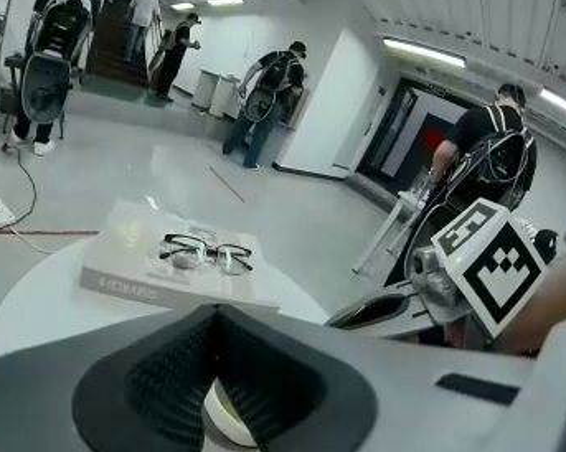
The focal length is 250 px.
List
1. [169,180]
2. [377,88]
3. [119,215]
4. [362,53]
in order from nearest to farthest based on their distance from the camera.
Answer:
1. [119,215]
2. [169,180]
3. [362,53]
4. [377,88]

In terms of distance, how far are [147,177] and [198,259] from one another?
189.7cm

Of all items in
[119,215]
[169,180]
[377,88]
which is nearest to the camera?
[119,215]

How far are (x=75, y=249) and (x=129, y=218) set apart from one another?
9.6 centimetres

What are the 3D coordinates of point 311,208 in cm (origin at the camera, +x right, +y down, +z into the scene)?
(35.8, -21.5, 323.1)

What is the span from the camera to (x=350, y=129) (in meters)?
4.72

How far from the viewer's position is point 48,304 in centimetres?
19.9

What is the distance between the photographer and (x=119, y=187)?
1.55 meters

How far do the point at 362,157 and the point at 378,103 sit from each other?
1.30 meters

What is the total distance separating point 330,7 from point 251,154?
2.61 meters

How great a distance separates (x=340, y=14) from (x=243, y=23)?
199.0 cm

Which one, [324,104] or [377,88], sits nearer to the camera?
[324,104]

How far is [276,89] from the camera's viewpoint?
3.01 m

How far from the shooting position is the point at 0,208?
76.6cm

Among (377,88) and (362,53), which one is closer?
(362,53)

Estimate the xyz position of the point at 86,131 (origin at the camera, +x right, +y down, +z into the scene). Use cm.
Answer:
(-206.1, -99.2, 198.1)

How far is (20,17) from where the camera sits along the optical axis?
1024 millimetres

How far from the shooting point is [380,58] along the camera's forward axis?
4.01 meters

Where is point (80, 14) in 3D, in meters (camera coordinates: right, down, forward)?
(-1.194, -1.332, 0.864)

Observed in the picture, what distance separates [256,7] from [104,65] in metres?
3.20

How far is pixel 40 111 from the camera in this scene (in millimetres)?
1065

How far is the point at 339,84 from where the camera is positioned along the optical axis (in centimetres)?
371.7

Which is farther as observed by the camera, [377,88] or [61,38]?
[377,88]
